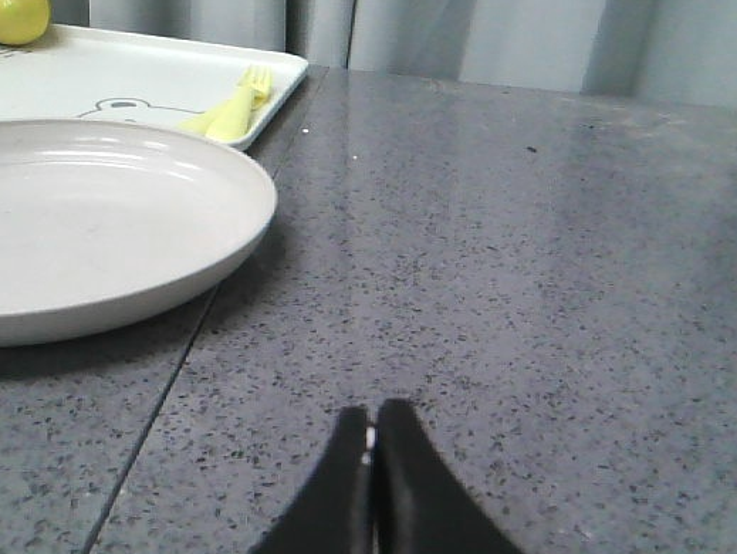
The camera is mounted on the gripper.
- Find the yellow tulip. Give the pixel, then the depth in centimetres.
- Not found.
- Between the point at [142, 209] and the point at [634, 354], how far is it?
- 23.7 centimetres.
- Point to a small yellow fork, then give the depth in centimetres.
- [237, 105], 47.8 centimetres
